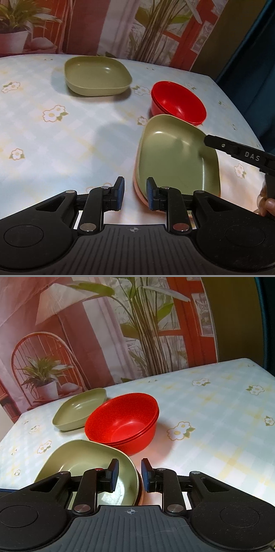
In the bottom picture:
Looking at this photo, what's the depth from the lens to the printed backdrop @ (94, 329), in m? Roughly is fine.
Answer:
~0.48 metres
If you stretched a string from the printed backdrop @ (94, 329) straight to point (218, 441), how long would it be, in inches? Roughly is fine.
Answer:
~20 inches
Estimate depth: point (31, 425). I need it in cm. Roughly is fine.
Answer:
~47 centimetres
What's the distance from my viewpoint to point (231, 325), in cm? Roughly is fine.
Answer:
~41 centimetres
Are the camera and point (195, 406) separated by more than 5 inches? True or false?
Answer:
true
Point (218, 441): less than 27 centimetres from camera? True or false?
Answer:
true
